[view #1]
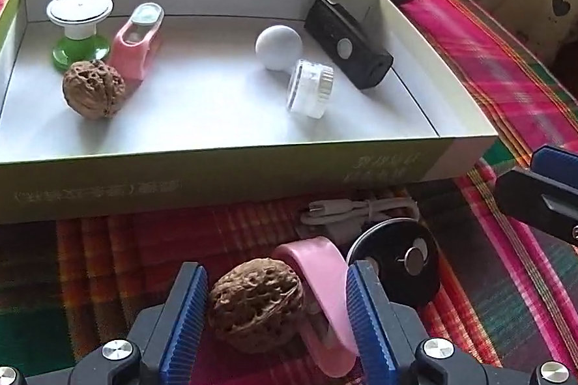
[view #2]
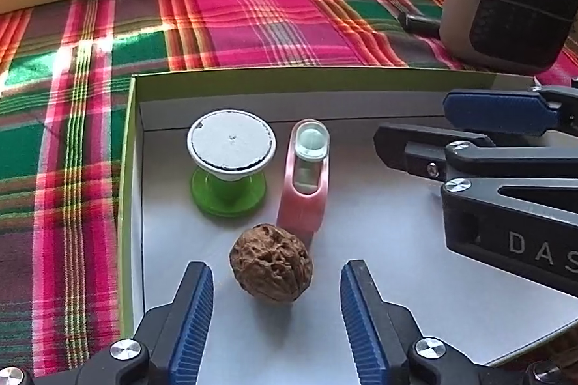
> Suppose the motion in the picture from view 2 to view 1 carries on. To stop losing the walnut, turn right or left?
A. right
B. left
B
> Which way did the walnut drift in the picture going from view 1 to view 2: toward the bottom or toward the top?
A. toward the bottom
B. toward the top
A
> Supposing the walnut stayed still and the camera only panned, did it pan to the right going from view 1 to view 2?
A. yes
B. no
B
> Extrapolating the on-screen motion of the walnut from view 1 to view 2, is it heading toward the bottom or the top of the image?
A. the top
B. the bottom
B
